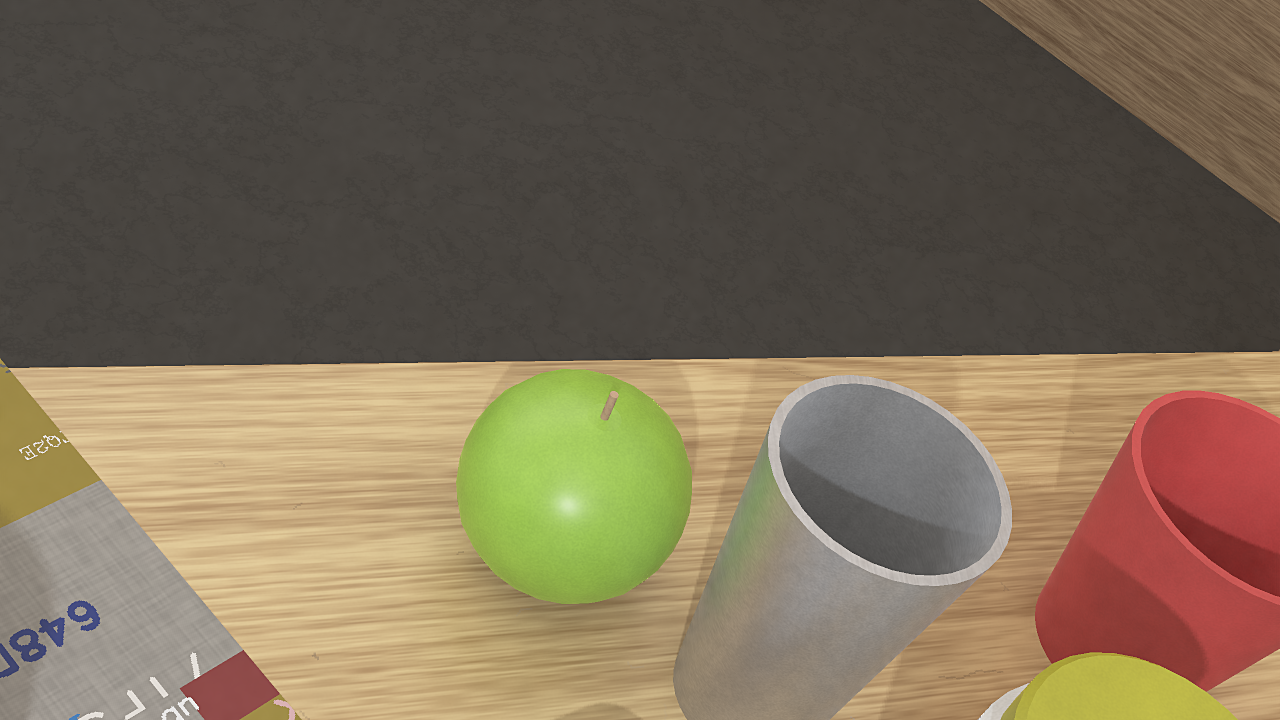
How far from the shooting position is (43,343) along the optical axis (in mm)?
1638

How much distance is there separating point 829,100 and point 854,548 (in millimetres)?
2051

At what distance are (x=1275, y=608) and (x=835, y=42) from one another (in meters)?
2.206

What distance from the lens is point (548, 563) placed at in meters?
0.422

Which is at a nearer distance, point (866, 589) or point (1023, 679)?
point (866, 589)

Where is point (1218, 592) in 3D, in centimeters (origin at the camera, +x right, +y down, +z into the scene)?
(16.7, 6.7, 43.3)

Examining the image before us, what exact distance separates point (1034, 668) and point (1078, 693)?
0.522 ft

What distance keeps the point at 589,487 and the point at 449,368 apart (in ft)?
0.370

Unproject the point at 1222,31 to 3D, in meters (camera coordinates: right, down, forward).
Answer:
(0.978, -0.551, 2.514)

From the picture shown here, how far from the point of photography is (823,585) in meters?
0.370

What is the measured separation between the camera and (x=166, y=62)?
2.006 metres

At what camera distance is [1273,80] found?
248.9 centimetres

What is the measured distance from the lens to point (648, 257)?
6.663 ft

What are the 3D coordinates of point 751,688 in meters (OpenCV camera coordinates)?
(0.031, 0.091, 0.414)

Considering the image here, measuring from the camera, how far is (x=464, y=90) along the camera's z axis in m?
2.156

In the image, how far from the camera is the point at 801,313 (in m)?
2.047

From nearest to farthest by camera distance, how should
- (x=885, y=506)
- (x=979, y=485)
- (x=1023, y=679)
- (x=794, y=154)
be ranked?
1. (x=979, y=485)
2. (x=885, y=506)
3. (x=1023, y=679)
4. (x=794, y=154)

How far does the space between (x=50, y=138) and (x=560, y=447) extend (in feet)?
5.320

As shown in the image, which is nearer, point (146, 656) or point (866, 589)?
point (866, 589)

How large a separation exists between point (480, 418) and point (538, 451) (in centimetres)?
3.2

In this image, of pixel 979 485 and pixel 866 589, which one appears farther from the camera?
pixel 979 485

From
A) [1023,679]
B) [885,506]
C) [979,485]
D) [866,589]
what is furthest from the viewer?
[1023,679]

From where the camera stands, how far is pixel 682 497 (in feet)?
1.431
